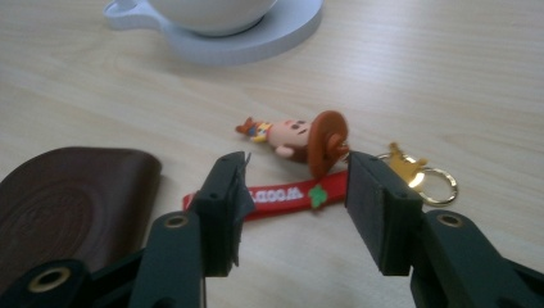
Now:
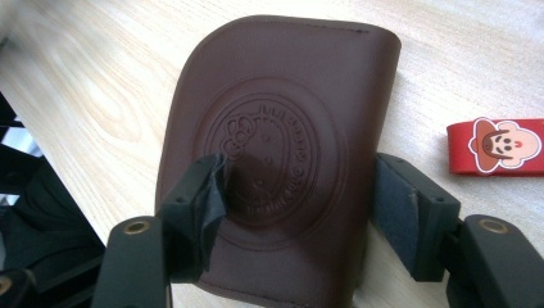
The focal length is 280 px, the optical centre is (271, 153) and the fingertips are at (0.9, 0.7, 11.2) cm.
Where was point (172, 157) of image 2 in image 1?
out of view
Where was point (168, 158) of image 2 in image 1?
out of view
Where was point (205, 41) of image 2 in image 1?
[27, 163]
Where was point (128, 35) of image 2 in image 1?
out of view
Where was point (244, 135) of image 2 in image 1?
[41, 219]
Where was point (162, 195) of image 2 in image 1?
out of view
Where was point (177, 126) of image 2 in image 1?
out of view
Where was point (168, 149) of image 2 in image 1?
out of view
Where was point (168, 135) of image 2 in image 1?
out of view
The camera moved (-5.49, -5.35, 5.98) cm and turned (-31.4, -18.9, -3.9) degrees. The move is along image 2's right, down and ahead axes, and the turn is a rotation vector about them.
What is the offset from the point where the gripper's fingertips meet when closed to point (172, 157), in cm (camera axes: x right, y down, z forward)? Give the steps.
Match in image 1: out of view, so can't triangulate
Depth ≈ 11.9 cm
Right of the camera = (x - centre x) · depth / focal length = (172 - 271) · 11.9 / 280 = -4.2 cm
Down from the camera = (y - centre y) · depth / focal length = (157 - 153) · 11.9 / 280 = 0.2 cm
Offset = (right, down, depth) - fingertips = (-4.2, 0.2, 11.9) - (0.9, 0.7, 11.2) = (-5.1, -0.5, 0.7) cm
Between the fingers? no
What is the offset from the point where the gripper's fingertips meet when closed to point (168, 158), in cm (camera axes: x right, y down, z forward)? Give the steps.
Match in image 1: out of view, so can't triangulate
Depth ≈ 12.0 cm
Right of the camera = (x - centre x) · depth / focal length = (168 - 271) · 12.0 / 280 = -4.4 cm
Down from the camera = (y - centre y) · depth / focal length = (158 - 153) · 12.0 / 280 = 0.2 cm
Offset = (right, down, depth) - fingertips = (-4.4, 0.2, 12.0) - (0.9, 0.7, 11.2) = (-5.3, -0.5, 0.8) cm
Between the fingers? no
